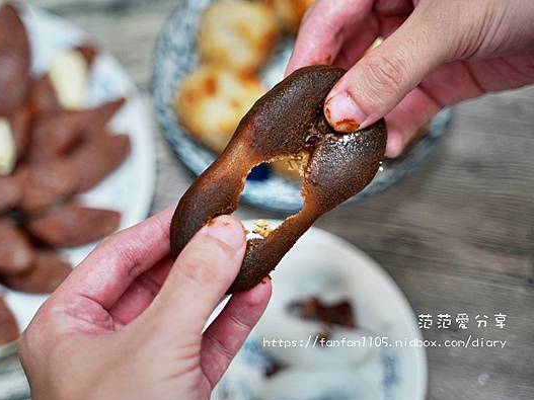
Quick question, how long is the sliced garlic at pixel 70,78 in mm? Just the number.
31

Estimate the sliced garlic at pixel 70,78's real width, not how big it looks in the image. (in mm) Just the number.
20

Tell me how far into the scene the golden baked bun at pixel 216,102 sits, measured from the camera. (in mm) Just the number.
542

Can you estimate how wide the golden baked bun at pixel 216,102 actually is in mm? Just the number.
42

